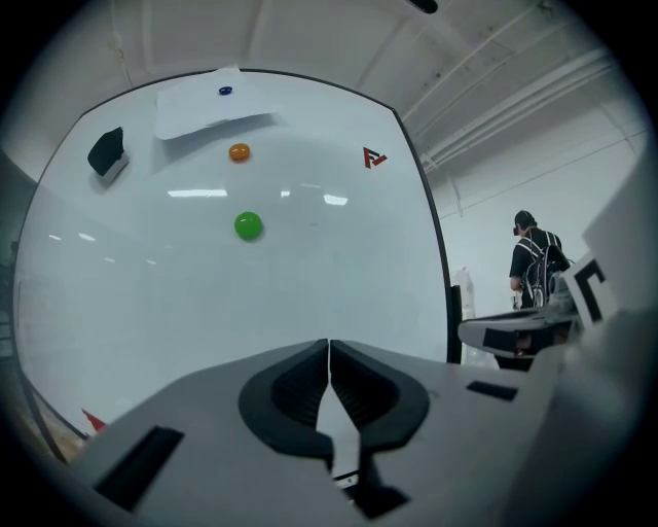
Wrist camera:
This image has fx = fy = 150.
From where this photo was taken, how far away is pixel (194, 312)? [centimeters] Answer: Approximately 13.2 centimeters.
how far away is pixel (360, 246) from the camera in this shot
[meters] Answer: Approximately 0.213 meters.
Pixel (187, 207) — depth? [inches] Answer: Approximately 5.7 inches.
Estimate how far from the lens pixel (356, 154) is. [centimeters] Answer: Approximately 25.1 centimeters.
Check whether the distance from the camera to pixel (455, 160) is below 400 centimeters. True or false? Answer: True.
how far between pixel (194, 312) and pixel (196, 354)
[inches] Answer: Approximately 1.8 inches.
